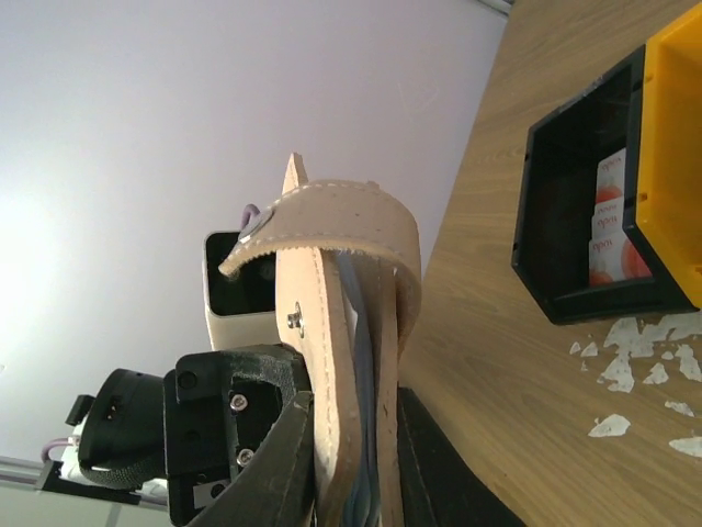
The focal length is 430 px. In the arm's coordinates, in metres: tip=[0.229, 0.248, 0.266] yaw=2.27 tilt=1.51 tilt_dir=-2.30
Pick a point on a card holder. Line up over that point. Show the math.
Card holder: pixel (335, 362)
Where the gripper would land: right of the image
Offset right in the image ≈ 0.019 m, after correcting for the viewing angle (in raw pixels, the point is left of the landing spot)
Offset up in the image ≈ -0.005 m
Image right, in the arm's axes = (cos(yaw), sin(yaw)) = (cos(2.27), sin(2.27)) = (-0.644, 0.765)
Image up, in the arm's axes = (-sin(yaw), cos(yaw)) = (-0.765, -0.644)
Move = offset right × image right + offset up × image up = 0.019 × (-0.644, 0.765) + (-0.005) × (-0.765, -0.644) = (-0.008, 0.018) m
Goal = tip + move = (0.229, 0.248) + (-0.008, 0.018) = (0.221, 0.266) m
Length of the move = √((-0.008)² + 0.018²) = 0.01970 m
Lined up before the move (within 0.02 m)? 0.01970 < 0.02, so yes
